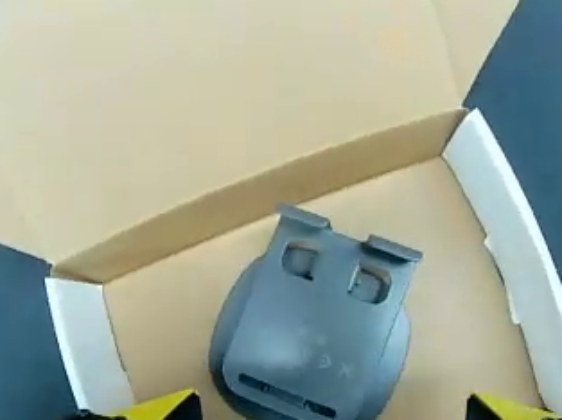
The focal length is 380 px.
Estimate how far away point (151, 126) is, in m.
0.116
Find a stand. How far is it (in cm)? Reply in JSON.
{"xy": [311, 345], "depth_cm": 14.3}
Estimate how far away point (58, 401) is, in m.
0.160
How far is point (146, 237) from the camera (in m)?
0.144
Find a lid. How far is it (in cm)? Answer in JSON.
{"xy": [209, 20], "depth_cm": 10.3}
